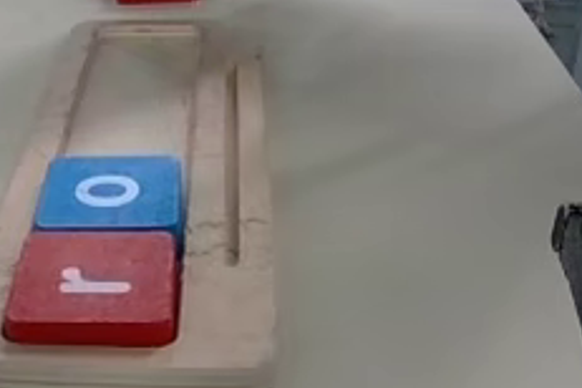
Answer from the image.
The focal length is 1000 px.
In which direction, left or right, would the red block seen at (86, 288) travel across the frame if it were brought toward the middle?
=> right
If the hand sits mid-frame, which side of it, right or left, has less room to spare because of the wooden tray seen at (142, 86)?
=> left
